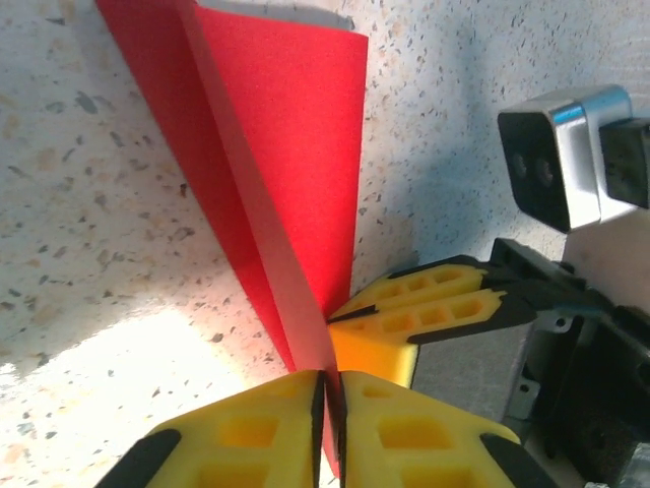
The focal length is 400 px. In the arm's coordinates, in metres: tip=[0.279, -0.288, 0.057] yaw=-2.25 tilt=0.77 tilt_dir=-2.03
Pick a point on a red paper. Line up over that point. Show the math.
Red paper: pixel (256, 101)
Where the gripper would land: (230, 316)
Offset right in the image ≈ 0.012 m
Offset up in the image ≈ 0.065 m
Image right, in the arm's axes = (cos(yaw), sin(yaw)) = (cos(-2.25), sin(-2.25)) = (-0.628, -0.778)
Image up, in the arm's axes = (-sin(yaw), cos(yaw)) = (0.778, -0.628)
Move = offset right × image right + offset up × image up = 0.012 × (-0.628, -0.778) + 0.065 × (0.778, -0.628) = (0.043, -0.050) m
Goal = tip + move = (0.279, -0.288) + (0.043, -0.050) = (0.322, -0.338) m
Length of the move = √(0.043² + (-0.050)²) = 0.066 m
Lined up before moving (within 0.02 m)? 0.066 ≥ 0.02, so no
